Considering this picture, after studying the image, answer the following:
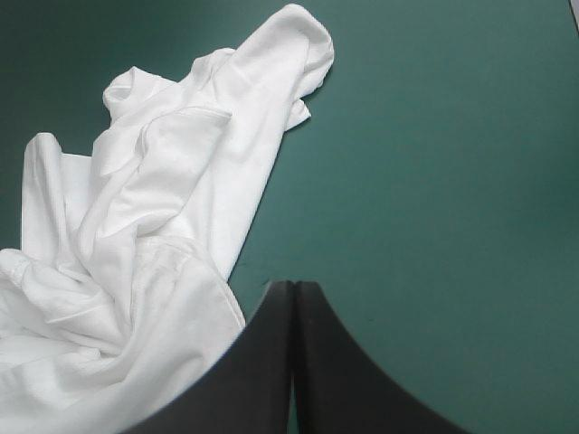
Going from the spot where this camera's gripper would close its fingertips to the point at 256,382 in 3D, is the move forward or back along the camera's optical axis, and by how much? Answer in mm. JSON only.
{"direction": "back", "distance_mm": 50}

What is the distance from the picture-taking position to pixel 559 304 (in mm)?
357

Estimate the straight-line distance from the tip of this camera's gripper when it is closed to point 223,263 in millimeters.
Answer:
240

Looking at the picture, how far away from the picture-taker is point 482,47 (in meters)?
0.458

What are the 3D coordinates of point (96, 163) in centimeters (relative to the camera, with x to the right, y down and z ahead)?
(-16.7, -2.9, 39.0)

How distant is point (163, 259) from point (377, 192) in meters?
0.190

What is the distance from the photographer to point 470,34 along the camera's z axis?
0.465 meters

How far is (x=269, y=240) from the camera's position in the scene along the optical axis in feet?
1.240

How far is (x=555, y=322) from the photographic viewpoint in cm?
35.2

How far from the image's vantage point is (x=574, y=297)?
360mm

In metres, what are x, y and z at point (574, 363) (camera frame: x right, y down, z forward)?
(0.215, 0.126, 0.340)

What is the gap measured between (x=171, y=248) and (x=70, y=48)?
0.818ft

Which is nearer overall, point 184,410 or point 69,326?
point 184,410

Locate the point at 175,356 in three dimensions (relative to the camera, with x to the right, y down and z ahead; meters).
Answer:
(-0.081, 0.115, 0.322)

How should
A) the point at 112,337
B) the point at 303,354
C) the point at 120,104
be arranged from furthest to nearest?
the point at 120,104 → the point at 112,337 → the point at 303,354

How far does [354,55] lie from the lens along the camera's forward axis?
0.453 metres

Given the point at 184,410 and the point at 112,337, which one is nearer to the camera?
the point at 184,410

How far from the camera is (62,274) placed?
0.346 m

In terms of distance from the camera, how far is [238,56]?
415mm

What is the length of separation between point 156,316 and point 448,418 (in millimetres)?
226

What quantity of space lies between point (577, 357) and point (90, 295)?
0.371m

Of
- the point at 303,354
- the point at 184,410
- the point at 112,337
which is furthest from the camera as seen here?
the point at 112,337

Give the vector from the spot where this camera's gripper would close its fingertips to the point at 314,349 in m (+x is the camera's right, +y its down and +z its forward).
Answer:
(0.003, -0.003, -0.038)

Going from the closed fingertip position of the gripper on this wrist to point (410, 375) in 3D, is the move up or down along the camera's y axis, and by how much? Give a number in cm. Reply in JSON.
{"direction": "down", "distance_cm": 10.3}

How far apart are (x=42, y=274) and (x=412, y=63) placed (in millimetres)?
381

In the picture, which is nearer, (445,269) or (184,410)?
(184,410)

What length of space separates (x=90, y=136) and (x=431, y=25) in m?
0.359
